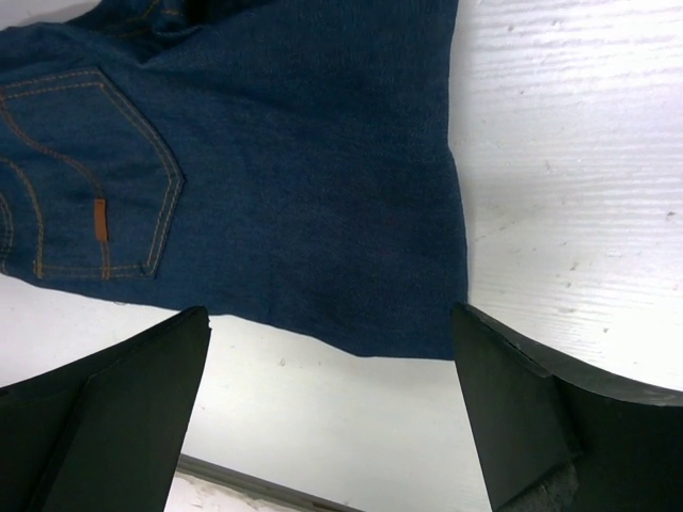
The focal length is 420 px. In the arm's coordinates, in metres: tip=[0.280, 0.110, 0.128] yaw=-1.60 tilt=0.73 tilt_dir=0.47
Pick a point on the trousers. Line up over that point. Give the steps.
Trousers: at (266, 160)
Going straight down, the gripper lands at: (389, 265)
Error right in the image ≈ -0.071 m
Error up in the image ≈ 0.051 m
Image right, in the arm's axes = (cos(yaw), sin(yaw)) = (cos(-1.60), sin(-1.60)) = (-0.029, -1.000)
Image up, in the arm's axes = (-sin(yaw), cos(yaw)) = (1.000, -0.029)
Move = error right × image right + error up × image up = -0.071 × (-0.029, -1.000) + 0.051 × (1.000, -0.029) = (0.053, 0.070) m
Goal = tip + move = (0.280, 0.110) + (0.053, 0.070) = (0.333, 0.180) m
Distance to move = √(0.053² + 0.070²) = 0.088 m
Lined up already (within 0.02 m)? 0.088 ≥ 0.02, so no
